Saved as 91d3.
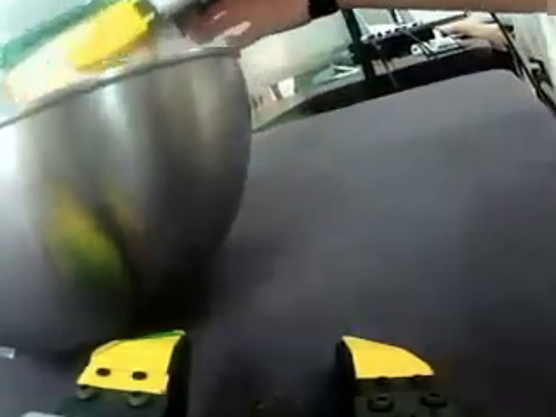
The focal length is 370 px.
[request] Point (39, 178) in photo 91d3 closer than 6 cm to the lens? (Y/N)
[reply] N
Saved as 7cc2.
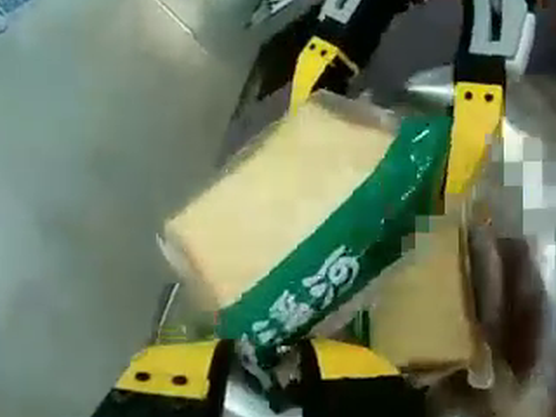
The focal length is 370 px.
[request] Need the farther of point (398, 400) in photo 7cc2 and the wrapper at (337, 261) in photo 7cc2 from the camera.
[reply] the wrapper at (337, 261) in photo 7cc2
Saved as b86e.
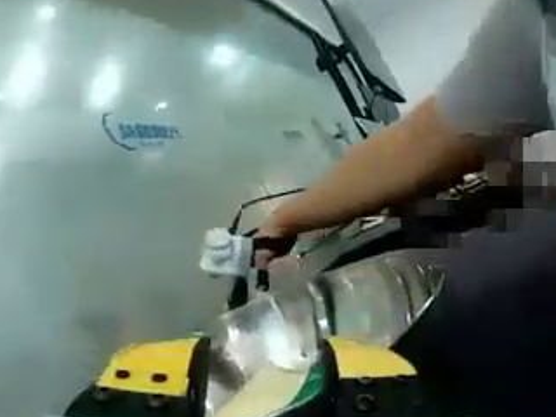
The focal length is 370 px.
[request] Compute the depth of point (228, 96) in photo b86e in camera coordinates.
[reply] approx. 124.0 cm
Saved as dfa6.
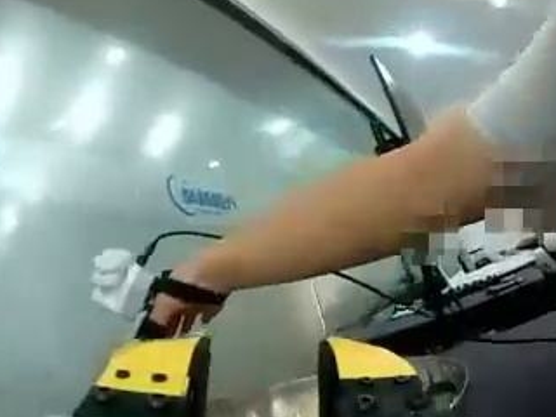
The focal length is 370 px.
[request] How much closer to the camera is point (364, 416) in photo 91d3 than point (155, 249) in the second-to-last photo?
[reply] 65.0 cm
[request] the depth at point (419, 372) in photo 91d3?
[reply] approx. 8.9 cm
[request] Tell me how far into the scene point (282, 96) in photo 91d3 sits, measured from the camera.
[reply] approx. 136.8 cm
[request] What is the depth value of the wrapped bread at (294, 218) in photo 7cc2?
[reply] approx. 14.0 cm
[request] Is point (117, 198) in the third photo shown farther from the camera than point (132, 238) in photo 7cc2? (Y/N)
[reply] Y
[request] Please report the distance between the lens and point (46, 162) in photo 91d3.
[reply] approx. 9.7 cm
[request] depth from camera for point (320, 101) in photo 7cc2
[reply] approx. 16.7 cm
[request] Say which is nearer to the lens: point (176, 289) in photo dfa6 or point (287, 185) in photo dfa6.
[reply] point (176, 289) in photo dfa6
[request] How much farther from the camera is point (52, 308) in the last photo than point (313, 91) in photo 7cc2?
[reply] 31.7 cm
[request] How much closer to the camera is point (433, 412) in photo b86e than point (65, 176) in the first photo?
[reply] 3.3 cm
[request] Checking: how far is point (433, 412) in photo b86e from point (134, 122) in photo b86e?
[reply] approx. 87.8 cm
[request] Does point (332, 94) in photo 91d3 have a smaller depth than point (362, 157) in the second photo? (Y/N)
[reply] N
